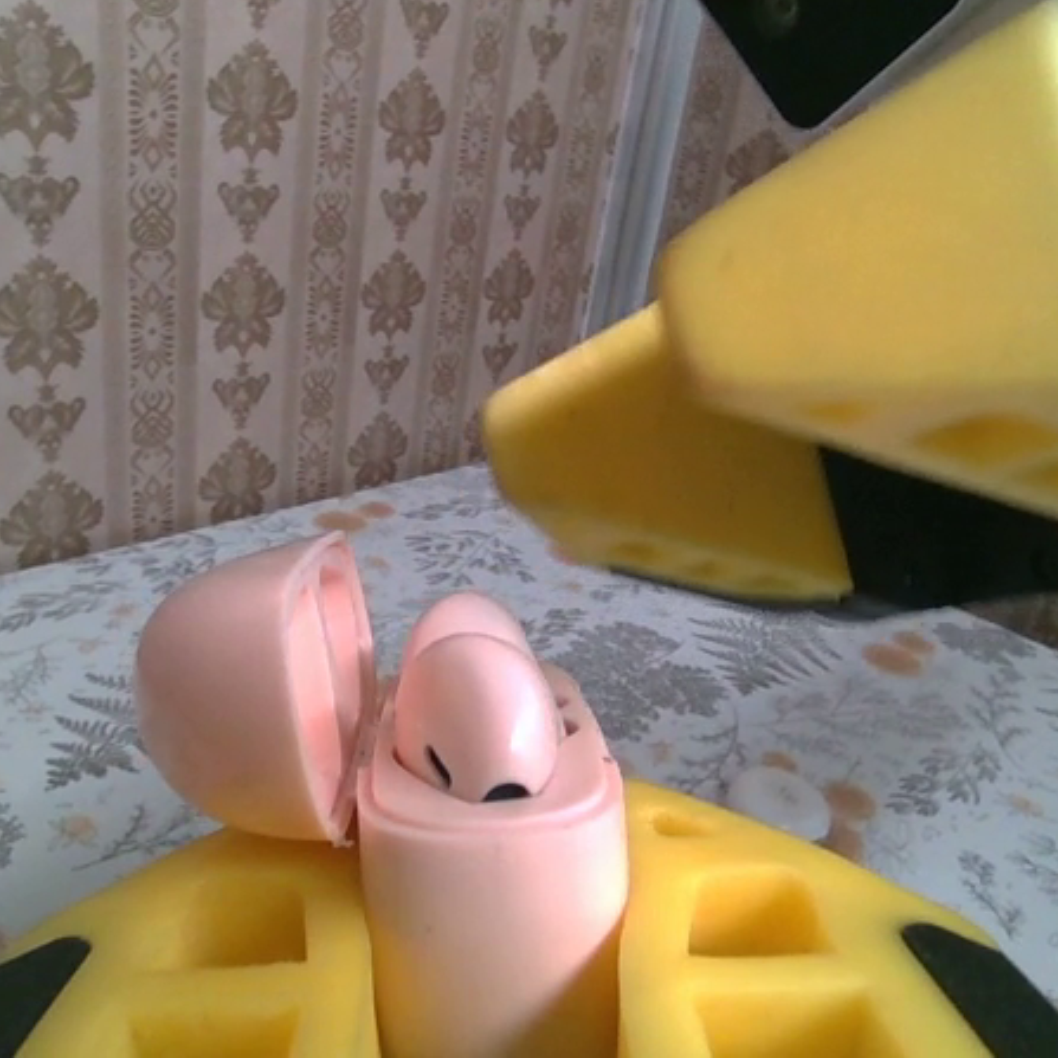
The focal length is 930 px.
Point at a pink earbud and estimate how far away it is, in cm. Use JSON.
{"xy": [476, 713], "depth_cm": 6.7}
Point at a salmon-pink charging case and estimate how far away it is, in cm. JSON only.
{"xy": [493, 898], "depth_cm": 6.1}
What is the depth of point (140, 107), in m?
0.55
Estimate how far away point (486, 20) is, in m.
0.72
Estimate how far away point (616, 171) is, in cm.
89.7
